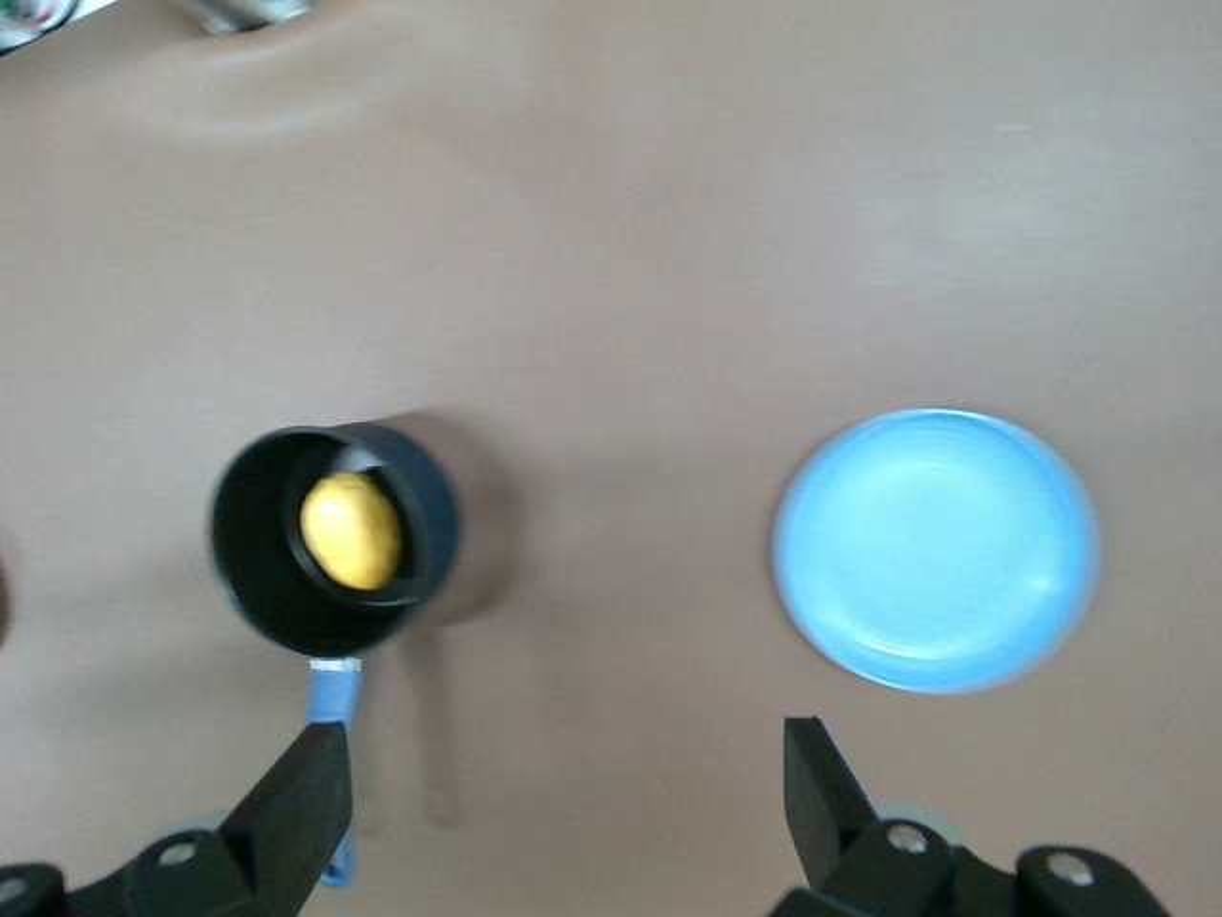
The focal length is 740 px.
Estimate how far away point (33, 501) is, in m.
0.663
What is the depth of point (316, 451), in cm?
59.4
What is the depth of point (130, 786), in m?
0.688
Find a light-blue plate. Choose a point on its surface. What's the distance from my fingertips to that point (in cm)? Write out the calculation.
Where the fingertips would meet: at (567, 730), depth: about 16.4 cm
Light-blue plate: at (936, 549), depth: about 51.3 cm
Ahead = object depth - fingertip depth = 51.3 - 16.4 = 34.9 cm
Right of the fingertips: about 23.4 cm
Down from the fingertips: about 0.1 cm
Total distance = sqrt(ahead^2 + right^2 + down^2) = sqrt(34.9^2 + 23.4^2 + 0.1^2) = 42.0 cm
